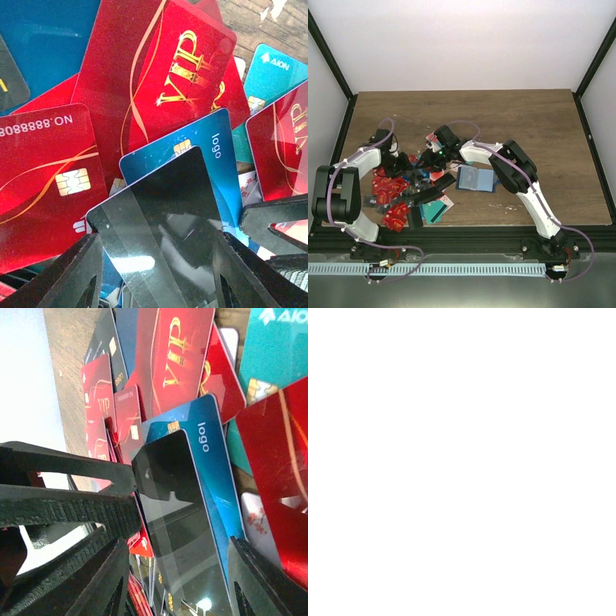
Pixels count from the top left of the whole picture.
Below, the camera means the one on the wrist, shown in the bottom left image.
> Which way, and how far, should the hand shift sideways to be centered on the glossy black card at (169, 500)? (in cm) Answer in JSON. Count right as positive.
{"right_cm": -0.5}
> Tell me the along-axis distance from the gripper's tips to the glossy black card at (169, 500). (in cm) Answer in JSON.
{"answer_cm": 3.7}
